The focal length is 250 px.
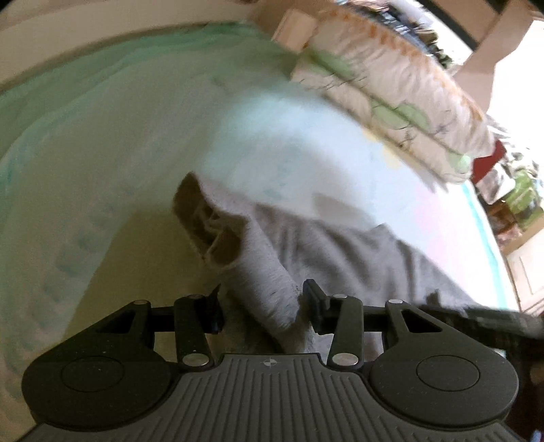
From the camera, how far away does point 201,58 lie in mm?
448

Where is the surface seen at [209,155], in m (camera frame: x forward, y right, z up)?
(0.281, -0.070, 0.083)

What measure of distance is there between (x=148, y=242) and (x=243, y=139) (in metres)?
0.200

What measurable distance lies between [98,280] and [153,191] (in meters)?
0.100

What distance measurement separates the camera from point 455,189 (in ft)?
2.558

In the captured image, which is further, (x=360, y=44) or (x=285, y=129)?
(x=360, y=44)

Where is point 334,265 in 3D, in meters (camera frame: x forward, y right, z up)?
(0.237, 0.061, -0.036)

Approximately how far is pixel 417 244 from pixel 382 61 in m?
0.478

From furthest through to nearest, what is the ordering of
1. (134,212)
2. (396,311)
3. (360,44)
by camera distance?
1. (360,44)
2. (134,212)
3. (396,311)

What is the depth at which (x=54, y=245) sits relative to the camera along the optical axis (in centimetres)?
14.8

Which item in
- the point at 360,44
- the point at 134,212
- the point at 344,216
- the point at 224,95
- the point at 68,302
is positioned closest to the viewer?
the point at 68,302

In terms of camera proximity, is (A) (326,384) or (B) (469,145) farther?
(B) (469,145)

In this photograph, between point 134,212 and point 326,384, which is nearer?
point 326,384

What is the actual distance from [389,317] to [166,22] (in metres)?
0.611

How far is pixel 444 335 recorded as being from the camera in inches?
2.49

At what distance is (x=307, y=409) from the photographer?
1.78 inches

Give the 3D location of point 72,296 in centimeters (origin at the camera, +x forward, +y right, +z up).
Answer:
(13.7, -13.9, -4.8)

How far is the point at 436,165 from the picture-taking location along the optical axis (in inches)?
26.87

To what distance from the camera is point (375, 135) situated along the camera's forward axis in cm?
62.0

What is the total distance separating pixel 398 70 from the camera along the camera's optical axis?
52.0 centimetres

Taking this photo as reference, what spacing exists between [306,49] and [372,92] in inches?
8.51

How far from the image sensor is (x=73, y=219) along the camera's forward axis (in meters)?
0.167

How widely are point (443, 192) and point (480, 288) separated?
13.35 inches
